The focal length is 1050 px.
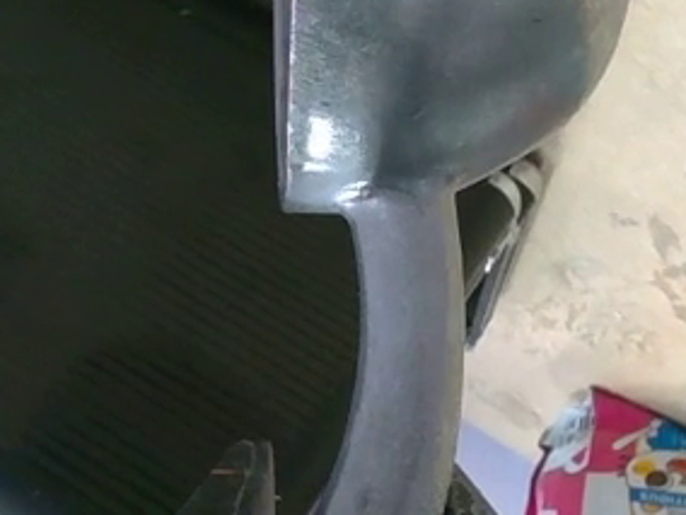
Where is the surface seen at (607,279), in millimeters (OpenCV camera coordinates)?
(126, 11, 497)

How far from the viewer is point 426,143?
0.380 ft

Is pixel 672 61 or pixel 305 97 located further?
pixel 672 61

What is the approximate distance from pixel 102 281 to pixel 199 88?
9.4cm

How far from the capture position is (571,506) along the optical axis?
60.2 cm

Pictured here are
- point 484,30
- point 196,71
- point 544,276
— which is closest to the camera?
point 484,30

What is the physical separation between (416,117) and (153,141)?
266 millimetres

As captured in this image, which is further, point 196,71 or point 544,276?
point 544,276

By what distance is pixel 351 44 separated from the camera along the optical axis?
0.355 feet

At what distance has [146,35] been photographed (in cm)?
40.0

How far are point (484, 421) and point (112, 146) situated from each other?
0.616m

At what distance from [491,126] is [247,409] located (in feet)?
0.680

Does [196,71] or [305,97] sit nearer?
[305,97]

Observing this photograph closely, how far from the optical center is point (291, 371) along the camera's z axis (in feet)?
1.055

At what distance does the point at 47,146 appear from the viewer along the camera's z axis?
358 millimetres

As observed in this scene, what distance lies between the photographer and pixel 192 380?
1.028 ft

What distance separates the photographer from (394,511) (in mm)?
112

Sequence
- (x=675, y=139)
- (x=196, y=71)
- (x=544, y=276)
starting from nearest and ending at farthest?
(x=675, y=139) → (x=196, y=71) → (x=544, y=276)

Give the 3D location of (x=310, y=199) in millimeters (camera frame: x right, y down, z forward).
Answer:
(-4, -6, 122)

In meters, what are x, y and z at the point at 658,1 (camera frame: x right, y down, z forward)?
(0.091, -0.073, 0.307)

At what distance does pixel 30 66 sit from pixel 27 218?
69 millimetres

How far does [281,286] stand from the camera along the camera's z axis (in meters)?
0.340
